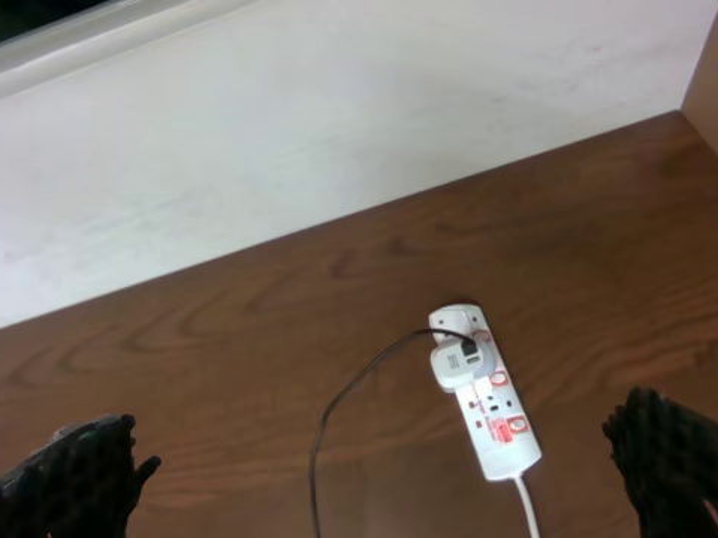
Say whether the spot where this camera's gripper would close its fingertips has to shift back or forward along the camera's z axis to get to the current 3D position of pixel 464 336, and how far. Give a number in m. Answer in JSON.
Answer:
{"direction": "forward", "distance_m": 0.460}

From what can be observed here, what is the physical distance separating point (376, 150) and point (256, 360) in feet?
1.094

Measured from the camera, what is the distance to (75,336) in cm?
76.8

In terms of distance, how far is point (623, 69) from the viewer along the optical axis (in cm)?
63.5

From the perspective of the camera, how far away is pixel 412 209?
740 mm

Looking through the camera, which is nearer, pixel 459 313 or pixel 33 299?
pixel 459 313

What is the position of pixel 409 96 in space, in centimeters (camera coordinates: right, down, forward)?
(6.2, -21.4, 60.0)

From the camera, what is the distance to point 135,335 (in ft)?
2.436

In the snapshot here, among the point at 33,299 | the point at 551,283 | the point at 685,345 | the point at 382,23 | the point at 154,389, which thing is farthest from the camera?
the point at 33,299

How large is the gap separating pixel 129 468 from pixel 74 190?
62.4 cm

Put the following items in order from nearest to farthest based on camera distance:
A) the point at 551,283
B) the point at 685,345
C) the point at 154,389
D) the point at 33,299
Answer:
1. the point at 685,345
2. the point at 551,283
3. the point at 154,389
4. the point at 33,299

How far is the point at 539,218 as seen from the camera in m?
0.684

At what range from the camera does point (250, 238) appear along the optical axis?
0.756 metres

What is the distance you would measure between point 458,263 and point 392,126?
0.207 metres

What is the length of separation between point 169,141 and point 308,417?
38.2cm

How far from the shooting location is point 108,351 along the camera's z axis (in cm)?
73.8

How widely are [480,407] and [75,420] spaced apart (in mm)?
567

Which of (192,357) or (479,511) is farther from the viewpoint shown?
(192,357)

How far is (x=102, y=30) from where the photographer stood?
18.55 inches

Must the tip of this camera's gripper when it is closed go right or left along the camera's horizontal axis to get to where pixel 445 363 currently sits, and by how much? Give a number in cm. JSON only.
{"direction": "right", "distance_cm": 9.8}

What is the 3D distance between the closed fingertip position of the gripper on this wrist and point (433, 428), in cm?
51.4

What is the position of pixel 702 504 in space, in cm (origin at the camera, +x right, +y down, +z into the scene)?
(5.2, 3.6, 7.3)

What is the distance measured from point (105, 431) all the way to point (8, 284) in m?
0.804

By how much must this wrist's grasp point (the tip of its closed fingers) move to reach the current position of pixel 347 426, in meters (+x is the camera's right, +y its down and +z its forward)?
(-0.013, 0.161, 0.506)

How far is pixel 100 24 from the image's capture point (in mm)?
473

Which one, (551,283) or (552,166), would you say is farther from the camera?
(552,166)

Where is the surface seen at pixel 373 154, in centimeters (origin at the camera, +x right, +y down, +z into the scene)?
(2.0, -15.7, 66.7)
